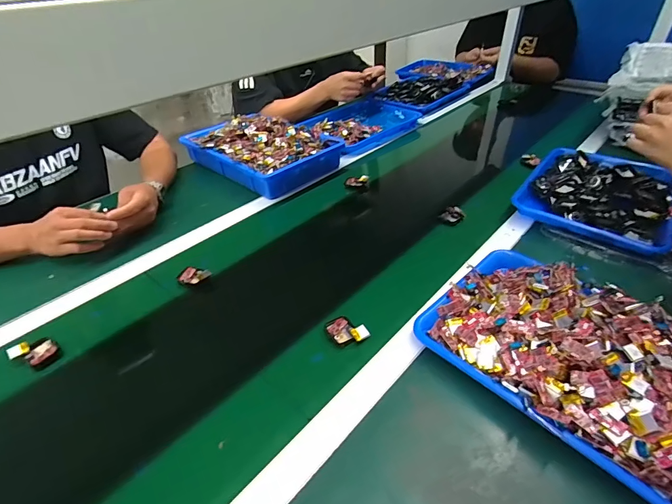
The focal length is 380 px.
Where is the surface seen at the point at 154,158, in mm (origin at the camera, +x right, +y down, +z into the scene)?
(-410, -210, 853)

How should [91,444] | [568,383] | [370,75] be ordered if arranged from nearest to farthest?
[568,383] → [91,444] → [370,75]

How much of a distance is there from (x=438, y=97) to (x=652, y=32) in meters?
0.611

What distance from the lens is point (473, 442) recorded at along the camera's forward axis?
40.2 centimetres

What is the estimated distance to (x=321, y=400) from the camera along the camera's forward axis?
467mm

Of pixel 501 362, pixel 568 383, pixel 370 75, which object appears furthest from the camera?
pixel 370 75

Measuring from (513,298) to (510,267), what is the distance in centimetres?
10.8

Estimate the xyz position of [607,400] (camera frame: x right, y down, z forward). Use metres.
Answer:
(0.267, 0.146, 0.371)

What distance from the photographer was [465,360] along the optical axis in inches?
17.71

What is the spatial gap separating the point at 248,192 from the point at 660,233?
0.766 meters

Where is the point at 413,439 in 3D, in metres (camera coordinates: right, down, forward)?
(0.082, 0.199, 0.402)

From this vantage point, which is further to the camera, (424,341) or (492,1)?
(492,1)

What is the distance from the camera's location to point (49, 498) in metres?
0.670

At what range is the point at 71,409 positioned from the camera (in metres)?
0.732

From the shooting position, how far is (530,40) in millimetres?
1598

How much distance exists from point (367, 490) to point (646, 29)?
145.5 centimetres

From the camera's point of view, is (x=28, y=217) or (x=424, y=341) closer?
(x=424, y=341)

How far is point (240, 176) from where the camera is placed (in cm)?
83.0

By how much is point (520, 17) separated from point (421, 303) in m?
1.322

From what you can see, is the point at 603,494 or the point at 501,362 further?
the point at 501,362

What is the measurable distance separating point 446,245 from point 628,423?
0.369 m

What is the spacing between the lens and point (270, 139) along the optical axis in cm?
90.8

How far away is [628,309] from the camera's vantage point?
18.12 inches
